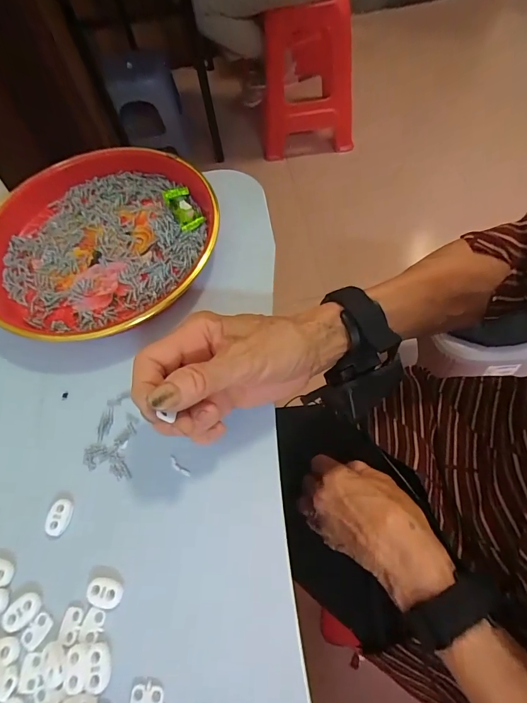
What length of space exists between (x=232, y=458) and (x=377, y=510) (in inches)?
4.55

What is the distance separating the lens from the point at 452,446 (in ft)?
1.14

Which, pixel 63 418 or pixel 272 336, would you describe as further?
pixel 63 418

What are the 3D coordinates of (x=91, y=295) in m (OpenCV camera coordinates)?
(-0.153, -0.050, 0.332)

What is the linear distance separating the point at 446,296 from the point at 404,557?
0.631ft

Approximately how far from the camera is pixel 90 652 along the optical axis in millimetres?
211

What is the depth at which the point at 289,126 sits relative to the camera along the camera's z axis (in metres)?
1.48

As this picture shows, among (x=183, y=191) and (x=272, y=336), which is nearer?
(x=272, y=336)

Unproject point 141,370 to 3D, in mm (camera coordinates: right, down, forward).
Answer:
(-72, 11, 222)

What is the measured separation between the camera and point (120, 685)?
205mm

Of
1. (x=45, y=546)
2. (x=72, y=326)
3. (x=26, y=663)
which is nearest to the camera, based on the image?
(x=26, y=663)

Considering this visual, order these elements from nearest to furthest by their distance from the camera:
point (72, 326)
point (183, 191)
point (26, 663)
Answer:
point (26, 663), point (72, 326), point (183, 191)

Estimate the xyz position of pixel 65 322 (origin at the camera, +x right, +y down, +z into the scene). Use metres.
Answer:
(-0.168, -0.024, 0.318)

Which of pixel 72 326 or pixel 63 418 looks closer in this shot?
pixel 63 418

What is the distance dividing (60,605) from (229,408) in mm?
155

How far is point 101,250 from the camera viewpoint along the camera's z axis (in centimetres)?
35.2

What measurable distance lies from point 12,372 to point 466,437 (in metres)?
0.40

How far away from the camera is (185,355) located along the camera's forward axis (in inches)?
9.22

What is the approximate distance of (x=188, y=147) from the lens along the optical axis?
166.0 cm

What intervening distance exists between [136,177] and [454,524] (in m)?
0.44

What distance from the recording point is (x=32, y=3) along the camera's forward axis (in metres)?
1.18

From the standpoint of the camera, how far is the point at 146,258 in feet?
1.13

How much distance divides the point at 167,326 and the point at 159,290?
0.04 metres
